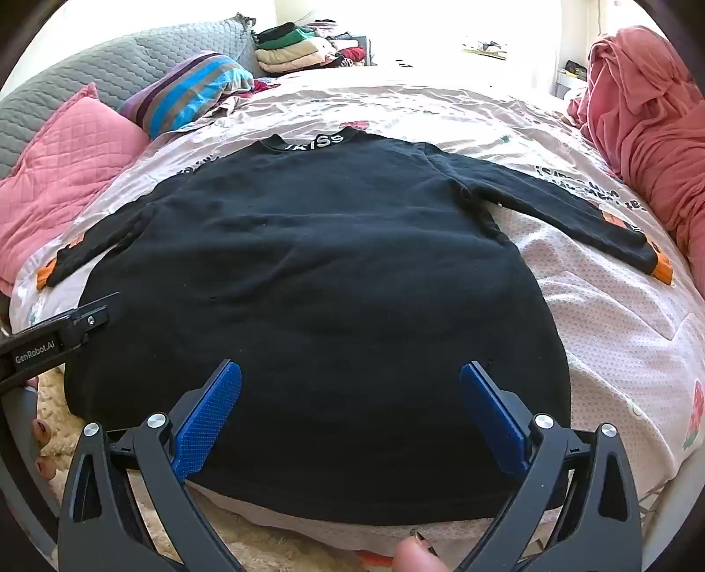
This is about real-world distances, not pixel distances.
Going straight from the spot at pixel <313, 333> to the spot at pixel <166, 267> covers 15.4 centimetres.
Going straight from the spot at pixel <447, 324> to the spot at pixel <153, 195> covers 44.2 centimetres.
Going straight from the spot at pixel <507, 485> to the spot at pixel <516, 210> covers 23.2 centimetres.
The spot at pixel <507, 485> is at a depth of 9.3 centimetres.
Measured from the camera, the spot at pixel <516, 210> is 21.9 centimetres away.
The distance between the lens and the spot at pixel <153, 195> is 32.5 centimetres.
